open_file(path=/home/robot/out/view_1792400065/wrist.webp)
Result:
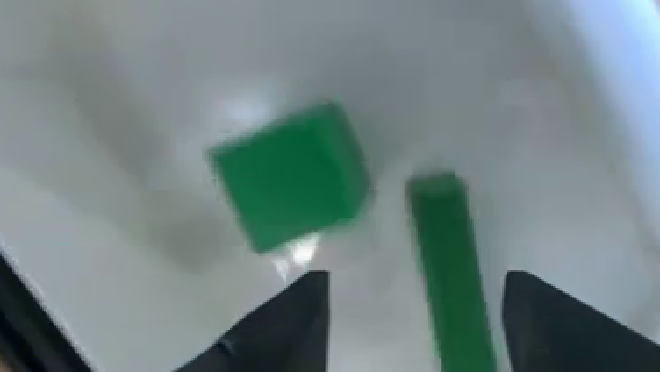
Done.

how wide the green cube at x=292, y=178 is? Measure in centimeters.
4.0
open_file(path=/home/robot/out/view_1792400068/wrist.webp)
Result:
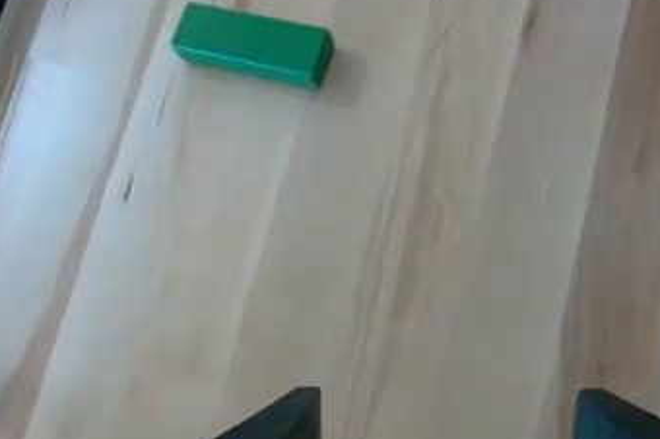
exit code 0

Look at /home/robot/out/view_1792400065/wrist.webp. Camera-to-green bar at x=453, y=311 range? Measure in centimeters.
16.8
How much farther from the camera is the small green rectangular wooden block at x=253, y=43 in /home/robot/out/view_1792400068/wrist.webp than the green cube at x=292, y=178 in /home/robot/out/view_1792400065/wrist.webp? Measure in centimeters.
14.9
